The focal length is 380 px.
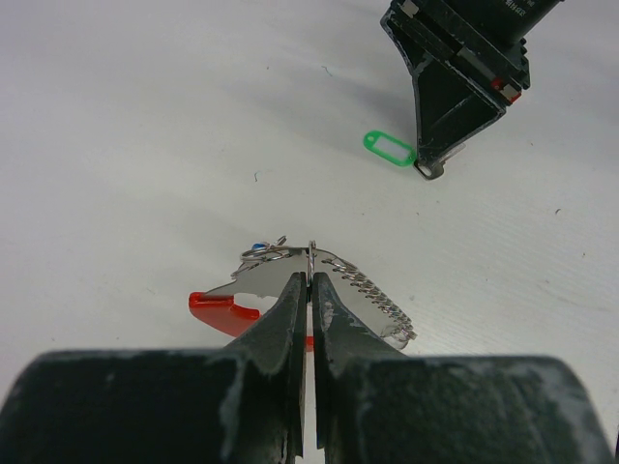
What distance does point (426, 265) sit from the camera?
0.286 m

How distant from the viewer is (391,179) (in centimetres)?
31.7

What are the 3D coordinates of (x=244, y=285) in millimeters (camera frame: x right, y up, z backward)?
(-31, -24, -165)

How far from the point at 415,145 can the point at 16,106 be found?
372 mm

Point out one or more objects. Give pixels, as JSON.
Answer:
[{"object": "keyring", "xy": [276, 255]}]

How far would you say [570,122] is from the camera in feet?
1.121

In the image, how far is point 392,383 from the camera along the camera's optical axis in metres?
0.032

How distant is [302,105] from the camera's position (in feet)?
1.147

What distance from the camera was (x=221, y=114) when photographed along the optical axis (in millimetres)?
346

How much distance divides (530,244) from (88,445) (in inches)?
12.69

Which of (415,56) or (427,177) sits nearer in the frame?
(415,56)

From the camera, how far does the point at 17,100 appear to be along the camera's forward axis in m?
0.355

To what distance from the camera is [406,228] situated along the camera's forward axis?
298 millimetres

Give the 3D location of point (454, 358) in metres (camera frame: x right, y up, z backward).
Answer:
(0.012, -0.011, -0.033)

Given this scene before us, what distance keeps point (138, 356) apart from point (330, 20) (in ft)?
1.425

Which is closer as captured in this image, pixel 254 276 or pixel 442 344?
pixel 254 276

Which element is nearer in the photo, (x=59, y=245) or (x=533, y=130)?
(x=59, y=245)

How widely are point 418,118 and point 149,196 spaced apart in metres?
0.222
